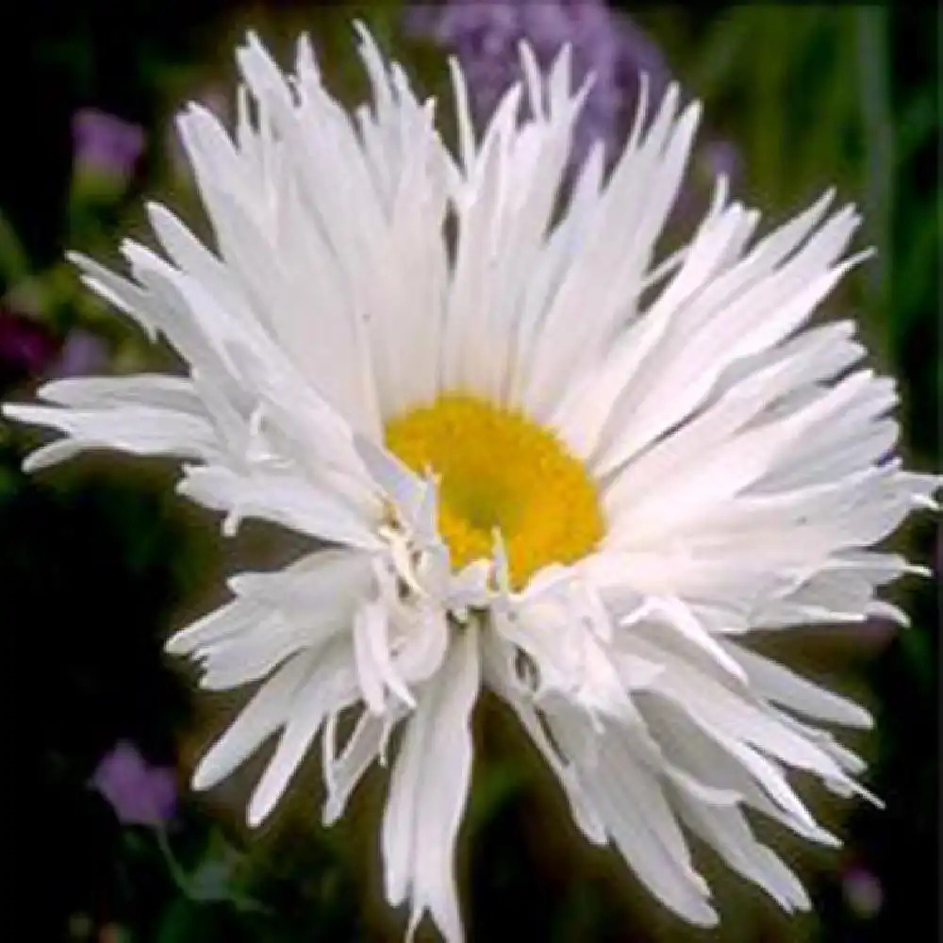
> How far are the narrow white ray petal at (639, 823) and the yellow disc floret at (501, 484) from each other?
A. 2.6 centimetres
B. 5.3 centimetres
B. 5.3 centimetres
> What is the true length of the yellow disc floret, not its size in pixels?
A. 1.4 centimetres
B. 4.6 centimetres
C. 8.4 centimetres
D. 2.6 centimetres
D. 2.6 centimetres
> What distance is the yellow disc floret from the camera at?
A. 30.1 centimetres
B. 7.9 centimetres
C. 15.4 centimetres
D. 58.6 centimetres
D. 58.6 centimetres
